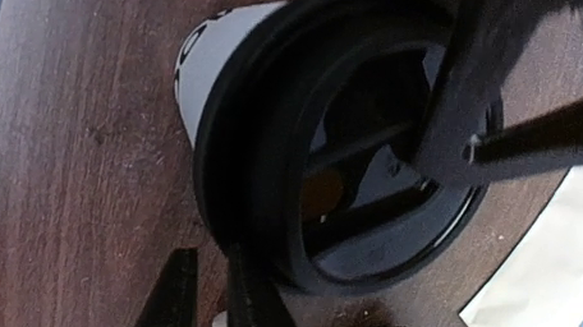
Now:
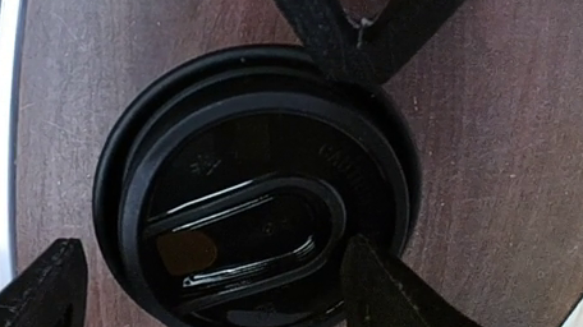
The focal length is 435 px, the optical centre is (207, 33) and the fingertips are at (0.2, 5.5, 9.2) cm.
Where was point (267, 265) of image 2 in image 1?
[389, 202]
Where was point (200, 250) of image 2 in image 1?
[330, 190]
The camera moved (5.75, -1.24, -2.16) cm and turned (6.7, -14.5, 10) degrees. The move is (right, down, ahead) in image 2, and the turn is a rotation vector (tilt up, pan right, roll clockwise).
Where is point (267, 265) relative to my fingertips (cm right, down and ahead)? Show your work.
Same point in image 1: (389, 202)
Lens distortion: too large to triangulate
Depth by eye ≈ 9.4 cm
Right of the camera ≈ 1.5 cm
Down from the camera ≈ 5.6 cm
Offset = (right, down, depth) - fingertips = (1.5, 5.6, 9.4) - (0.2, 5.5, 9.2) = (1.3, 0.1, 0.2) cm
Between the fingers? yes
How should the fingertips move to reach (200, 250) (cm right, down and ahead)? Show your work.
Same point in image 1: (330, 190)
Lens distortion: significant, but it mostly cancels in the depth
With the camera's turn undone = (330, 190) rotated by (-6.7, 14.5, -10) degrees = (508, 236)
Shift in x = 508 - 200 = 308 px
Pixels from centre = 508 - 207 = 301 px
Depth = (focal length × move right - pixels from centre × move ahead) / shift = (435 × 5.75 - 301 × (-2.16)) / 308 = (2501.25 - (-650.16)) / 308 = 3151.41 / 308 = 10.2 cm
Right of the camera ≈ -0.2 cm
Down from the camera ≈ 5.6 cm
Offset = (right, down, depth) - fingertips = (-0.2, 5.6, 10.2) - (0.2, 5.5, 9.2) = (-0.4, 0.1, 1.0) cm
Between the fingers? maybe
